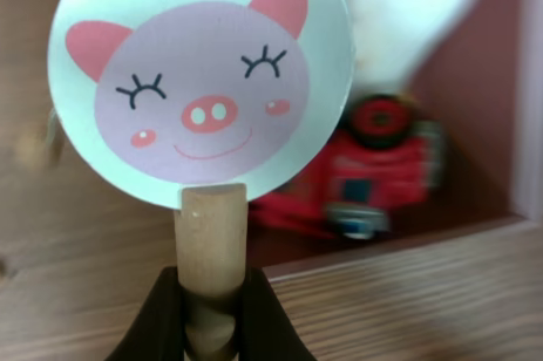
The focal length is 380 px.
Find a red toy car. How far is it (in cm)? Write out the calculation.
Pixel: (372, 174)
Endpoints: (305, 232), (426, 119)
Size in the image = √((426 − 305)² + (232 − 119)²) = 166 px
Actual size ≈ 8.9 cm
Distance = focal length × actual size ÷ size in the image = 380 × 8.9 ÷ 166 = 20.4 cm
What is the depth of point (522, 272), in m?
0.34
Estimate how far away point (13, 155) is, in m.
0.24
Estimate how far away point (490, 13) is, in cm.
21.9
